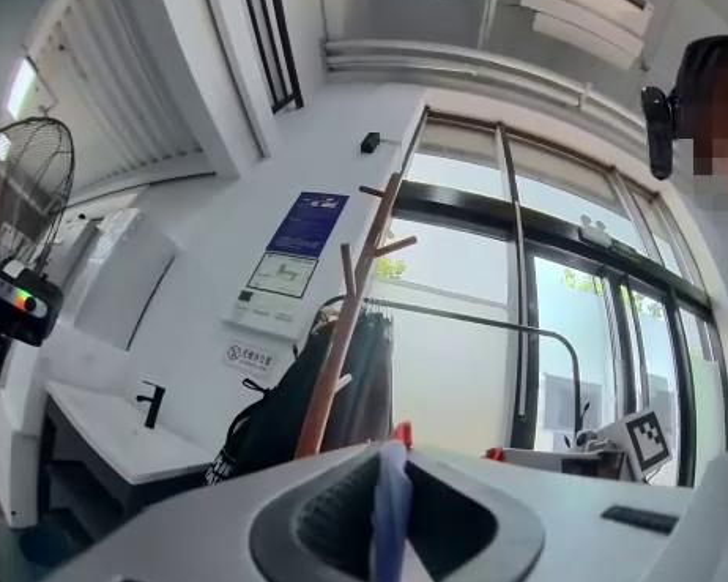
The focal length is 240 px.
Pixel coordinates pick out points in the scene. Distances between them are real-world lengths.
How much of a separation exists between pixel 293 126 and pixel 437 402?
8.156ft

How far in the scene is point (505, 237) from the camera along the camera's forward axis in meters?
1.58

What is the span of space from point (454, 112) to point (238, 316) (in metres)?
3.33

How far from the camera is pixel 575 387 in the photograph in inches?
25.43

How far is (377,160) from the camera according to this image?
5.032 feet

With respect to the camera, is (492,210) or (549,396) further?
(492,210)

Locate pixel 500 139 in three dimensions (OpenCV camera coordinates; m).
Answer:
(1.487, -1.772, 2.262)

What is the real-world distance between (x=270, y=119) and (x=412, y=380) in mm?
2090

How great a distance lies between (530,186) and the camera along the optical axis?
205.1 cm

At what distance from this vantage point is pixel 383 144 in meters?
1.64

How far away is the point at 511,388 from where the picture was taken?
40.17 inches

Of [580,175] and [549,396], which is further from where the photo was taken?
[580,175]

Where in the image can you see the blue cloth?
(390, 516)

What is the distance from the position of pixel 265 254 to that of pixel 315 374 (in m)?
0.84

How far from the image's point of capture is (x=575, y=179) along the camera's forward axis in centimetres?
217.8

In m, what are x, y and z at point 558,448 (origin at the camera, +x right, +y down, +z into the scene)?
(1.009, 0.795, 0.828)

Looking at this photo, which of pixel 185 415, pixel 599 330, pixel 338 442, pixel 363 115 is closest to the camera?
pixel 338 442

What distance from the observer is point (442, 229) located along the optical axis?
1.68m
